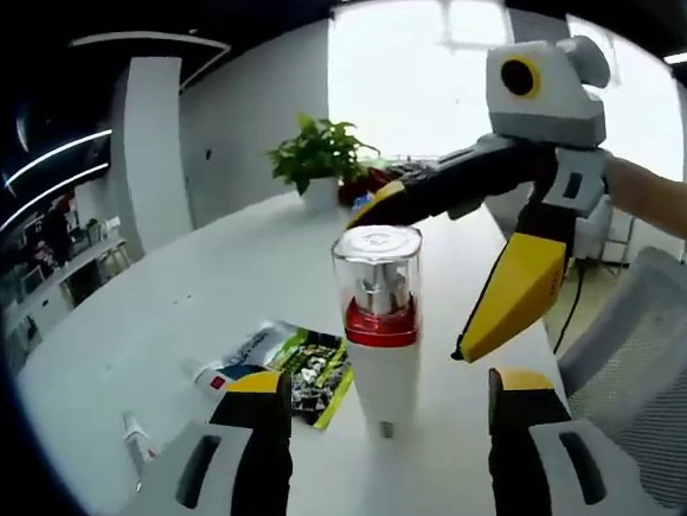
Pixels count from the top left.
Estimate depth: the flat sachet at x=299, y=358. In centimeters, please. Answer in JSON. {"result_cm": 26.2}
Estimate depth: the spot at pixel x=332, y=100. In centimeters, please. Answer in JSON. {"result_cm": 200.2}
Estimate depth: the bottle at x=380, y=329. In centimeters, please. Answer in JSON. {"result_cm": 11.2}
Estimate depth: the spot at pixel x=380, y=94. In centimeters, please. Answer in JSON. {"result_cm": 186.1}
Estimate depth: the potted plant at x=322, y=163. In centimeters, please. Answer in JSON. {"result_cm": 76.2}
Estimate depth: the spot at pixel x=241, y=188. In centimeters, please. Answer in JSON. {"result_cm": 265.4}
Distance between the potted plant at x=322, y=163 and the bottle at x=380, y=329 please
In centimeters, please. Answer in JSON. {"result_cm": 73.6}
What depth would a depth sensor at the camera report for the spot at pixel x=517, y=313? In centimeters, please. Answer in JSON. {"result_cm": 7.0}
